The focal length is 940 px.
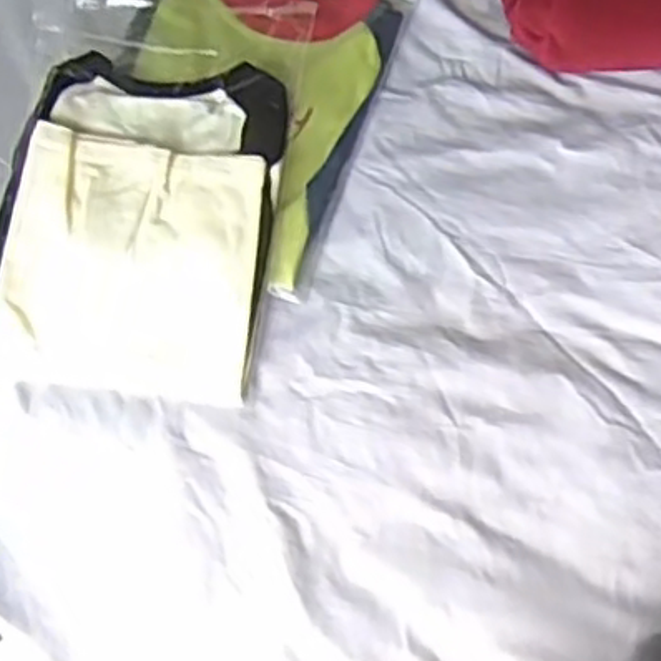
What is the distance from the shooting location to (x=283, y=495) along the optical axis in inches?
26.47

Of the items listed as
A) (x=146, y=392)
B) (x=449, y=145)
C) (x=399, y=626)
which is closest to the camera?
(x=399, y=626)

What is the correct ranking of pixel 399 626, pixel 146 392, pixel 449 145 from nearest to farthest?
pixel 399 626
pixel 146 392
pixel 449 145

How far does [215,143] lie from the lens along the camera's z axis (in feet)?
2.464

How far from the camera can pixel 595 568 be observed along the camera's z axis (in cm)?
64.5

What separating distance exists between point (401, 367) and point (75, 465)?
0.257 meters

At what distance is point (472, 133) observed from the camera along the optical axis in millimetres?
772

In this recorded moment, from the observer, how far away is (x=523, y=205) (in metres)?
0.748

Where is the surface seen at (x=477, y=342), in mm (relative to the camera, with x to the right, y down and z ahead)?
(114, 10, 716)

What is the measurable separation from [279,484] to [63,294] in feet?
0.693

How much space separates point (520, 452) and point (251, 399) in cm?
20.2

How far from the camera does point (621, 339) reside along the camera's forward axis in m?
0.713

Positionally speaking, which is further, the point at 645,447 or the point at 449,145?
the point at 449,145

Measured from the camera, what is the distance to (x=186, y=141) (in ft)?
2.490

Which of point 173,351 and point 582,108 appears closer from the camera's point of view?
point 173,351

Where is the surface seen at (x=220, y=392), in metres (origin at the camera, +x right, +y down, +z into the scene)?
(-0.079, 0.047, 0.694)

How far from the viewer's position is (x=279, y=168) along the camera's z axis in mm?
740

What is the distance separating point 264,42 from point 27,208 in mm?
234

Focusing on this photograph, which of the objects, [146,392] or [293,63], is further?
[293,63]

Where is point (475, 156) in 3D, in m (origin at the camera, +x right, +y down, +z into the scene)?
(0.118, -0.138, 0.763)

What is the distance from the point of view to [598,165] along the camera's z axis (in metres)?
0.755

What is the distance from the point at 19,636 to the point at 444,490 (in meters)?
0.384

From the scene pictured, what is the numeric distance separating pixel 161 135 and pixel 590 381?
38.3cm
